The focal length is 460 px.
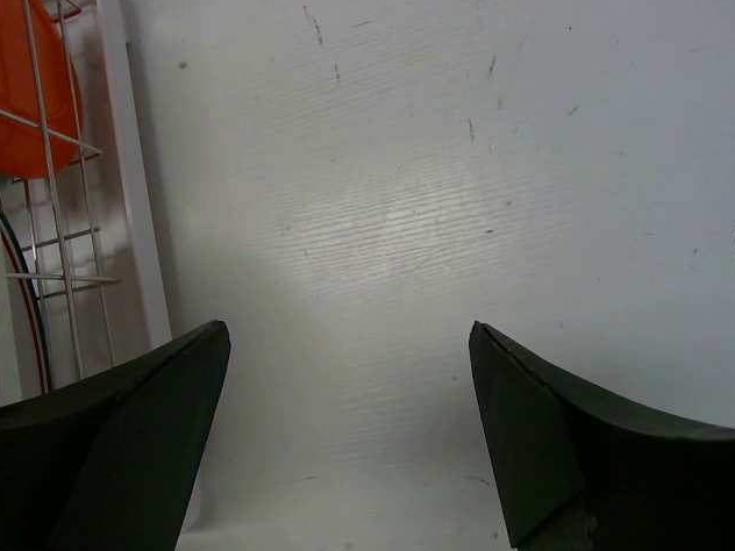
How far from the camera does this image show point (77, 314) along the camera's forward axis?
1.168ft

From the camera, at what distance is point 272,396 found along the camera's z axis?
12.86 inches

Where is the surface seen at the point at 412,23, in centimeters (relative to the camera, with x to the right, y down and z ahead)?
(3.1, -17.4, 31.5)

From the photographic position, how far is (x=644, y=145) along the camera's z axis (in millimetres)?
278

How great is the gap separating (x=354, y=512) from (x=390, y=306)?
0.474 ft

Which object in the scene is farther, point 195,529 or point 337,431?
point 195,529

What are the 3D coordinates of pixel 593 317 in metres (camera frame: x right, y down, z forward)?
(0.140, 0.026, 0.280)

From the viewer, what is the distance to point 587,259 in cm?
28.2

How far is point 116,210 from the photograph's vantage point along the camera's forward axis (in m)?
0.345

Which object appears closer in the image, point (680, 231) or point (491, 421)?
point (491, 421)

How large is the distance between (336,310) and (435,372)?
0.079 m

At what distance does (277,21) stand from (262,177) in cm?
11.7

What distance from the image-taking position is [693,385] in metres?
0.266

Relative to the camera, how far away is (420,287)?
30.6cm

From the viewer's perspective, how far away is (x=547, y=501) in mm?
87

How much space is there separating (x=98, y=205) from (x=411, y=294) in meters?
0.250

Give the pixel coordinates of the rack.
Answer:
(65, 171)

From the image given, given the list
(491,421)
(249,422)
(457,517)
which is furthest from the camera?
(249,422)
